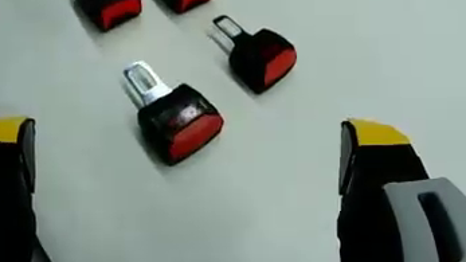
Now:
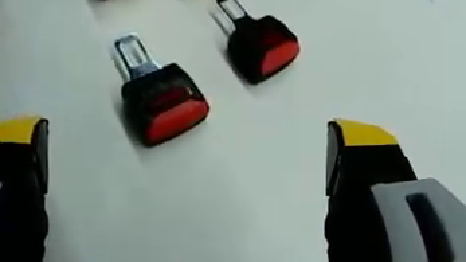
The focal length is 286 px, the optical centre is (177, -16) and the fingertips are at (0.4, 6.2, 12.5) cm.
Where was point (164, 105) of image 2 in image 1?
[180, 124]
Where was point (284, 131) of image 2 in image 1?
[293, 133]
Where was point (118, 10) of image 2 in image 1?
[120, 40]
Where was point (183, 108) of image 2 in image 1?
[199, 124]
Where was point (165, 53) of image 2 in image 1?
[172, 75]
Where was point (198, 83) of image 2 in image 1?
[209, 99]
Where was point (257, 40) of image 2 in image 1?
[256, 54]
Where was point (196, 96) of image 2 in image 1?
[210, 111]
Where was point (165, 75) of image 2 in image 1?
[177, 96]
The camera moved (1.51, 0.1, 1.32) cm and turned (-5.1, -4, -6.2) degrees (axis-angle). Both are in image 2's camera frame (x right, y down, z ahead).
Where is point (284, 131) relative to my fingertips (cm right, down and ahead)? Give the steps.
Same point in image 1: (293, 133)
Lens distortion: too large to triangulate
Estimated depth ≈ 19.3 cm
Right of the camera ≈ 8.4 cm
Down from the camera ≈ 11.5 cm
From the fingertips = (right, down, depth) - fingertips = (8.4, 11.5, 19.3) - (0.4, 6.2, 12.5) = (8.0, 5.3, 6.8) cm
Between the fingers? no
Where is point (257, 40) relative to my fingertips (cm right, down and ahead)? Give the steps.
Same point in image 1: (256, 54)
Lens distortion: too large to triangulate
Estimated depth ≈ 22.0 cm
Right of the camera ≈ 6.4 cm
Down from the camera ≈ 4.5 cm
From the fingertips = (right, down, depth) - fingertips = (6.4, 4.5, 22.0) - (0.4, 6.2, 12.5) = (6.0, -1.7, 9.5) cm
Between the fingers? no
